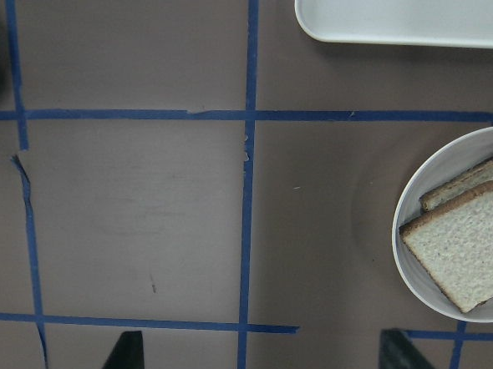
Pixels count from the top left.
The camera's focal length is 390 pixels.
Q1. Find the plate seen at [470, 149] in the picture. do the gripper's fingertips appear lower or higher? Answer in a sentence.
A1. In the picture, the gripper's fingertips appear lower than the plate seen at [470, 149].

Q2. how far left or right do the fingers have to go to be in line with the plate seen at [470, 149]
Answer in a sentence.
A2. To be in line with the plate seen at [470, 149], the fingertips should slide 212 mm to the right.

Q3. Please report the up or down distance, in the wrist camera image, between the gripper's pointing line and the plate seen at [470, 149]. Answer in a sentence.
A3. To line the gripper up with the plate seen at [470, 149] in its own frame, it must move 83 mm up.

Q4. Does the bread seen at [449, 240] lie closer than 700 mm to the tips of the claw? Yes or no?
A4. Yes.

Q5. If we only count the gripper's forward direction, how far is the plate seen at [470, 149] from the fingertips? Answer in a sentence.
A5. The forward distance from the fingertips along the gripper's axis to the plate seen at [470, 149] is 213 mm.

